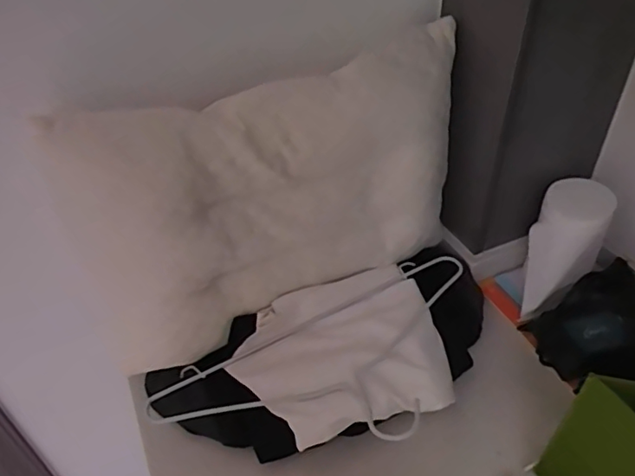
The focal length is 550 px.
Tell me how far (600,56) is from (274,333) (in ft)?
1.700

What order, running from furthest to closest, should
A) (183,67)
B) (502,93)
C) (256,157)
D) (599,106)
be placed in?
(599,106), (502,93), (256,157), (183,67)

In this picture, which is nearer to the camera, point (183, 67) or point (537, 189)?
point (183, 67)

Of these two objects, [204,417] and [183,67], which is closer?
[183,67]

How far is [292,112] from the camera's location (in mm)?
576

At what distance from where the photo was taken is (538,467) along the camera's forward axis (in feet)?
1.952

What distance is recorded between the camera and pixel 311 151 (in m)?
0.613

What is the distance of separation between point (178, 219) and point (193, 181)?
1.83 inches

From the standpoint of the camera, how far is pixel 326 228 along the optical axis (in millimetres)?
685

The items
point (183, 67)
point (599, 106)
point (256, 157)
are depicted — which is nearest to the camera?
point (183, 67)

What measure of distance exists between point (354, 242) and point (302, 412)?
22.4 centimetres

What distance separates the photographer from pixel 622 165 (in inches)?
29.88

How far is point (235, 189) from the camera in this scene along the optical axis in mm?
594

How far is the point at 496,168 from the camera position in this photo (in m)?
0.717

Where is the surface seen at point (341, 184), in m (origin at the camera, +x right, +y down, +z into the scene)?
(0.029, -0.064, 0.662)

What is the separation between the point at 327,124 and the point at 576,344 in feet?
1.321

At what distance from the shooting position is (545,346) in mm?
697

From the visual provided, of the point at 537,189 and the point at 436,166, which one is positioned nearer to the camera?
the point at 436,166

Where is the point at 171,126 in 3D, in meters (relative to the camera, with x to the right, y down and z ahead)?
(-0.148, -0.112, 0.552)

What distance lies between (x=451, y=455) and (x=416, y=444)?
0.148 ft

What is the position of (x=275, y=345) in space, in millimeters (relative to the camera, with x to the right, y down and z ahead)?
(-52, 134, 679)

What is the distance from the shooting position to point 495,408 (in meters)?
0.680

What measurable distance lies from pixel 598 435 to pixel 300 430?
11.60 inches
